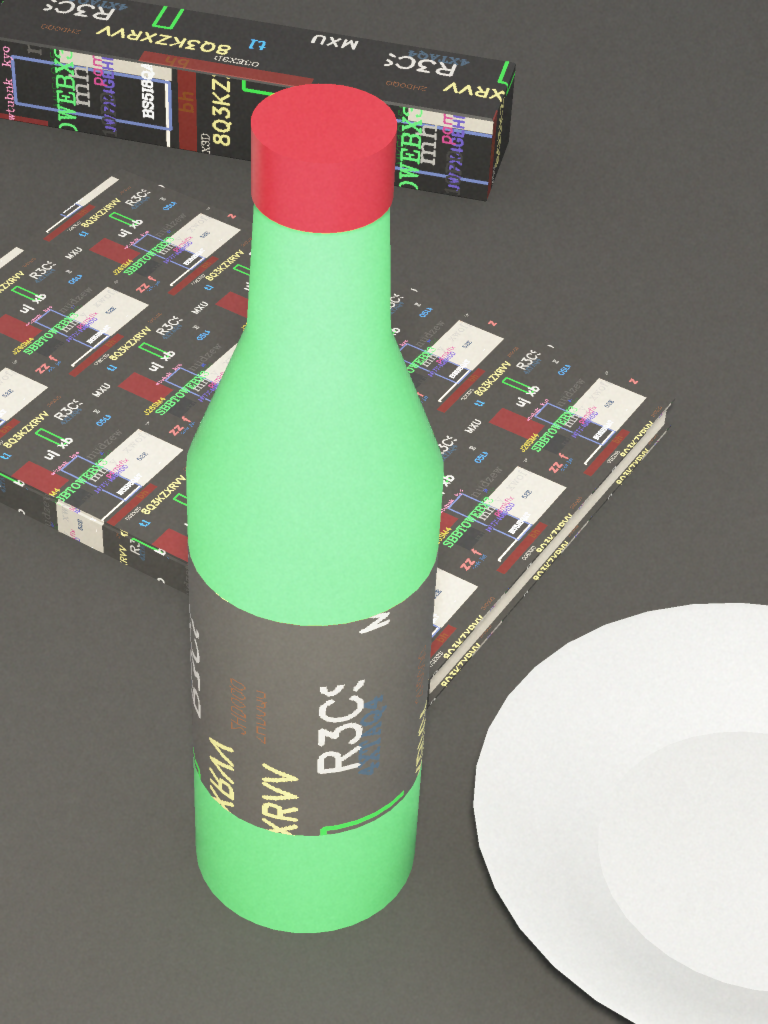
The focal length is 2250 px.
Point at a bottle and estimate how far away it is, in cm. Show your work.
Position in the image: (313, 541)
Edge pixels: (187, 508), (440, 508)
Apparent size = 440 - 187 = 253 px
Real size ≈ 5.8 cm
Depth = focal length × real size / apparent size = 2250 × 5.8 / 253 = 51.6 cm
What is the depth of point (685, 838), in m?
0.619
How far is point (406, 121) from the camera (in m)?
0.834
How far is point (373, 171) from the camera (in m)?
0.457
